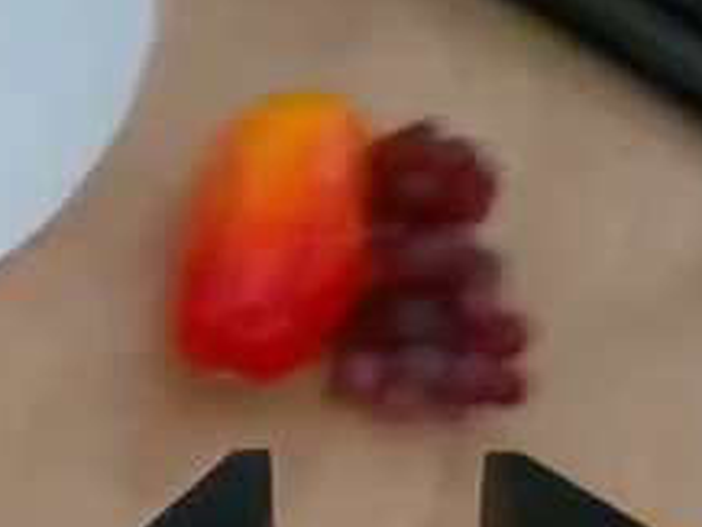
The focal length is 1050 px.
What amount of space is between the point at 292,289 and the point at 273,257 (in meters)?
0.01

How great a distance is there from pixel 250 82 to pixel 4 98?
4.02 inches

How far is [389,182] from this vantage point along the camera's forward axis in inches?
15.33

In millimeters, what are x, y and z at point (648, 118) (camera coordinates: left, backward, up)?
(-145, -532, 71)

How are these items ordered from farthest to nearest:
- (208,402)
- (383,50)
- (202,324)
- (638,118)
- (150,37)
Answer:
1. (638,118)
2. (383,50)
3. (150,37)
4. (208,402)
5. (202,324)

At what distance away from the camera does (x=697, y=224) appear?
51.3cm

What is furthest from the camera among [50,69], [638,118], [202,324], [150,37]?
[638,118]

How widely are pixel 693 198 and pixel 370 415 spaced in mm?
227

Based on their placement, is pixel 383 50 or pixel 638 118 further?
pixel 638 118

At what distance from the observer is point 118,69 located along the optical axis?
15.59 inches

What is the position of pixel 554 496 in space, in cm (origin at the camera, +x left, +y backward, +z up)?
(-1.8, -9.3, -2.1)

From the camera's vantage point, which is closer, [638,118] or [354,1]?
[354,1]

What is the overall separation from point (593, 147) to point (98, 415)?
277 mm

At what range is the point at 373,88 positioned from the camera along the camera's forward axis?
0.46 meters

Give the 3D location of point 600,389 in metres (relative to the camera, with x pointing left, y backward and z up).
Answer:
(-0.101, -0.438, -0.052)

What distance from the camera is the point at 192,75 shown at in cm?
41.4

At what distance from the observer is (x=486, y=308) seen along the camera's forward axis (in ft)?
1.23

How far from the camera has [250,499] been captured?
0.09m

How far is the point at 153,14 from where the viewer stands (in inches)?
16.49

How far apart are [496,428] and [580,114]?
6.97 inches

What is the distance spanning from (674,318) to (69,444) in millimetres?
279

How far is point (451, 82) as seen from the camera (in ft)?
1.57

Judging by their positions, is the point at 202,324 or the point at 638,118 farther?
the point at 638,118
